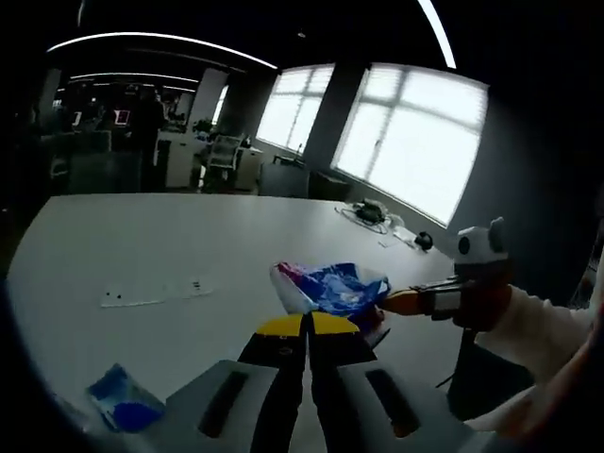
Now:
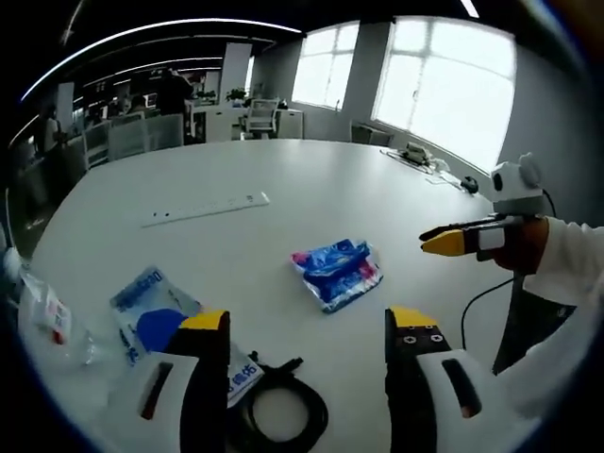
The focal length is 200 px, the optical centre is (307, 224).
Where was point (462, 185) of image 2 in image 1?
[416, 242]
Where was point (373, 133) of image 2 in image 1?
[330, 182]
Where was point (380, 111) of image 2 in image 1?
[341, 159]
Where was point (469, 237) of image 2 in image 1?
moved
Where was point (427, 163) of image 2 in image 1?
[383, 219]
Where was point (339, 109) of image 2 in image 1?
[300, 153]
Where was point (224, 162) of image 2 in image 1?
[174, 227]
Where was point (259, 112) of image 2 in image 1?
[221, 149]
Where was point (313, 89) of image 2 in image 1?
[278, 129]
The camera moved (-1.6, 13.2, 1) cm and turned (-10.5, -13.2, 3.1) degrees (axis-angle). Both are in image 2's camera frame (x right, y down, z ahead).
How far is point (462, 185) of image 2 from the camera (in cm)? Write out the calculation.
Same point in image 1: (416, 242)
Lens distortion: too large to triangulate
Depth by eye ~ 108.9 cm
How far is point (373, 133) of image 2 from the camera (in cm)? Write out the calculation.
Same point in image 1: (330, 182)
Lens distortion: too large to triangulate
Depth by eye ~ 198.7 cm
